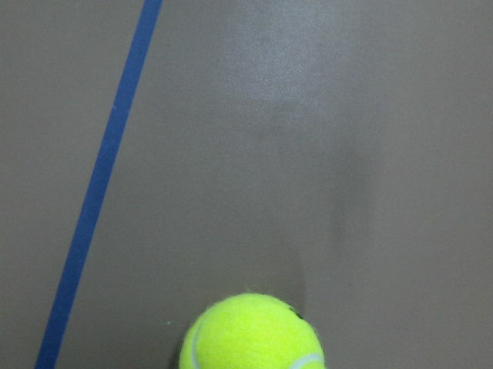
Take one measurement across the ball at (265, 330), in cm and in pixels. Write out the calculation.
Real span ≈ 5.9 cm
Endpoints: (188, 330), (313, 330)
Span in pixels = 313 - 188 = 125 px
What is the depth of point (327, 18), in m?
0.225
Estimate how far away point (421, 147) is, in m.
0.225
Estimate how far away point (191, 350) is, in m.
0.158
